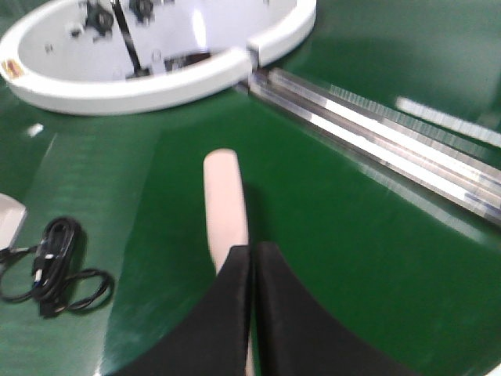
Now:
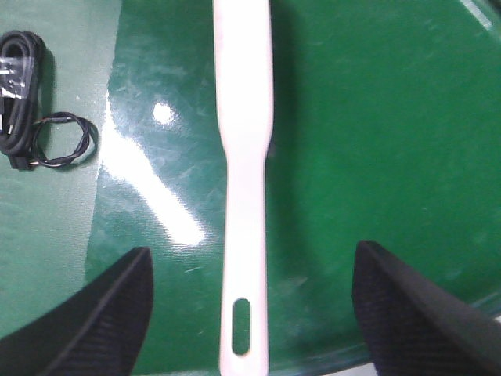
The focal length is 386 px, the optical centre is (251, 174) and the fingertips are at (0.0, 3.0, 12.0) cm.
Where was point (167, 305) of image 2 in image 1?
out of view
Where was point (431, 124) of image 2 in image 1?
[372, 246]
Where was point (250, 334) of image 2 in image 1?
out of view
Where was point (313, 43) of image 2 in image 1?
[276, 205]
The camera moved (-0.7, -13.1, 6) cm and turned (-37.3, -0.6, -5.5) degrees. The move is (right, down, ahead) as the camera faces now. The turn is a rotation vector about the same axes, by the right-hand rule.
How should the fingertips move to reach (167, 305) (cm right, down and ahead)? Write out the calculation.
Match in image 1: out of view, so can't triangulate
Estimated depth ≈ 29.3 cm
Right of the camera = (x - centre x) · depth / focal length = (167 - 251) · 29.3 / 386 = -6.4 cm
Down from the camera = (y - centre y) · depth / focal length = (305 - 174) · 29.3 / 386 = 9.9 cm
From the fingertips = (right, down, depth) - fingertips = (-6.4, 9.9, 29.3) - (0.0, 3.0, 12.0) = (-6.4, 6.9, 17.3) cm
Would closing now pinch that exact spot? no
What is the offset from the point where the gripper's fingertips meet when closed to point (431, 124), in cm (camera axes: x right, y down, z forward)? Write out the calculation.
Match in image 1: (372, 246)
Lens distortion: small
Without the rotation = (372, 246) rotated by (37.3, 0.6, 5.5) degrees = (393, -7)
Shift in y = -7 - 124 = -131 px
Pixels from centre = -7 - 174 = -181 px
Depth = (focal length · move down - pixels from centre · move ahead) / shift = (386 · (-13.1) - (-181) · 6) / (-131) = (-5056.6 - (-1086)) / (-131) = -3970.6 / (-131) = 30.3 cm
Right of the camera = (x - centre x) · depth / focal length = (431 - 251) · 30.3 / 386 = 14.1 cm
Down from the camera = (y - centre y) · depth / focal length = (124 - 174) · 30.3 / 386 = -3.9 cm
From the fingertips = (right, down, depth) - fingertips = (14.1, -3.9, 30.3) - (0.0, 3.0, 12.0) = (14.1, -6.9, 18.3) cm
Would closing now pinch that exact spot? no
